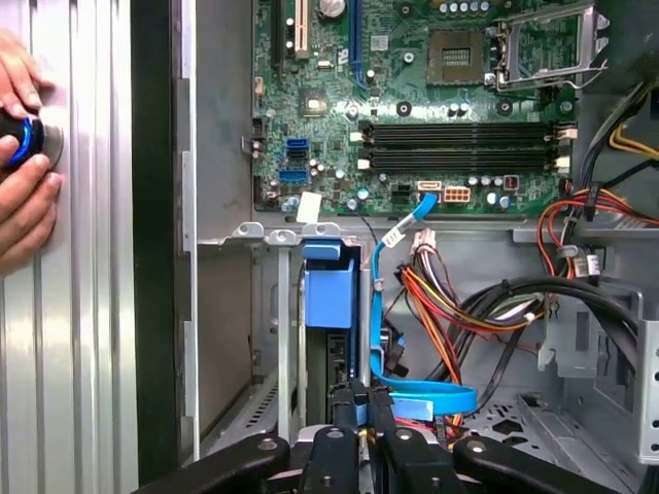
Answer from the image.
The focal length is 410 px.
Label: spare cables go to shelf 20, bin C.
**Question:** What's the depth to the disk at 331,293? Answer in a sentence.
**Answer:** Measured from the camera, the disk at 331,293 is 18.9 cm away.

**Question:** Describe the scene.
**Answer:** An open computer case shows a green circuit board at the top, with bundles of colored wires and a flat blue cable below it. A black gripper reaches in from the bottom edge. At the left, a person's hands hold a black and blue object over a ridged silver surface.

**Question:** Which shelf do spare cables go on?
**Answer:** Shelf 20

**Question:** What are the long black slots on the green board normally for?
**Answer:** Holding memory modules

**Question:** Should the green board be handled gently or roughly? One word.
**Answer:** Gently

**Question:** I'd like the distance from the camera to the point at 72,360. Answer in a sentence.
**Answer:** From the viewpoint of this photo, the point at 72,360 is 38.0 cm away.

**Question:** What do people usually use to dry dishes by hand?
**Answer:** A dish towel

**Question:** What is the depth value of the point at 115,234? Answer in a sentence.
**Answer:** As far as I can tell, the point at 115,234 is 37.3 cm from the camera.

